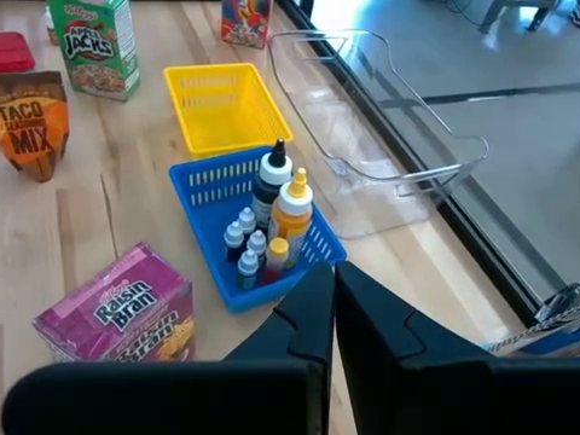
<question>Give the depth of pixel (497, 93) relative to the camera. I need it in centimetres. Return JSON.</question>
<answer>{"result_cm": 236.8}</answer>
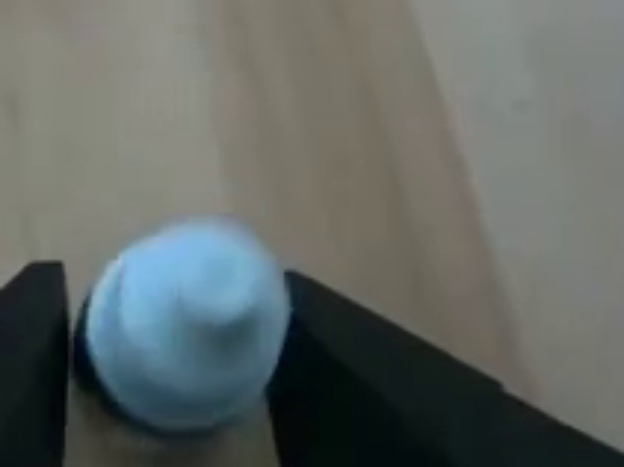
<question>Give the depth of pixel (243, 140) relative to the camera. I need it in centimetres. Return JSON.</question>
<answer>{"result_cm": 12.7}</answer>
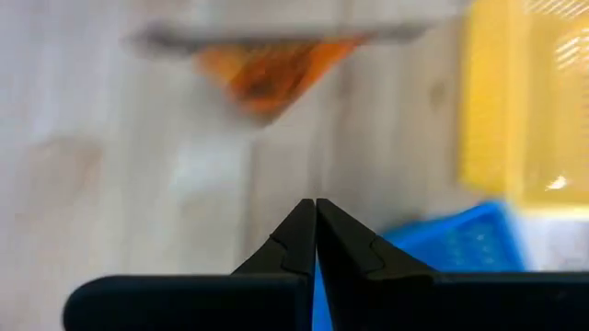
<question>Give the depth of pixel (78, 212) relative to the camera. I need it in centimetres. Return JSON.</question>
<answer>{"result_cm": 17.6}</answer>
